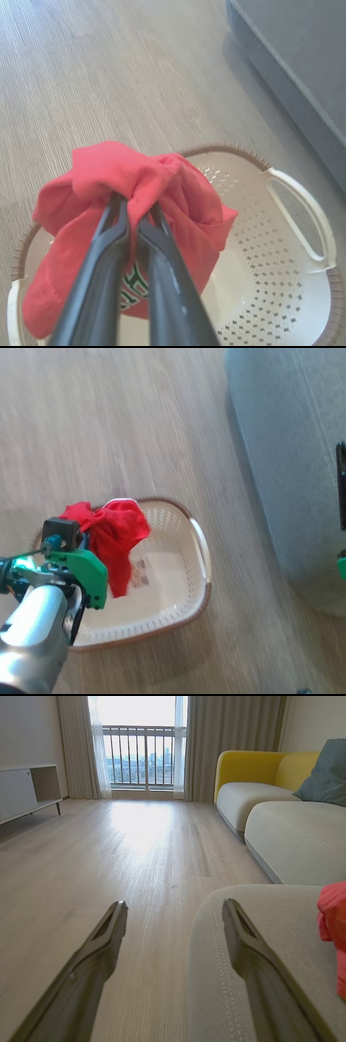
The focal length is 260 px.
Query: Depth estimate for the cream basket seen at (x=279, y=274), please.
Result: 13.4 inches
Query: For the point at (x=251, y=310) and the point at (x=120, y=74), whose distance to the camera is larger?
Result: the point at (x=120, y=74)
Query: Work out how far the bunched red garment seen at (x=128, y=191) is from the camera's viewpoint.
Result: 3.7 inches
Query: Say how far the bunched red garment seen at (x=128, y=191) is from the point at (x=10, y=121).
Result: 18.0 inches
Query: Give an estimate of the distance between the point at (x=232, y=293) and the cream basket seen at (x=279, y=274).
Result: 3.1 inches
Query: Which object has the greater depth, the point at (x=41, y=124) or the point at (x=258, y=277)?
Result: the point at (x=41, y=124)
Query: how far is the point at (x=120, y=74) from the point at (x=29, y=131) in real life
Result: 8.3 inches
Query: What's the camera depth reading for the point at (x=232, y=293)?
Result: 15.1 inches
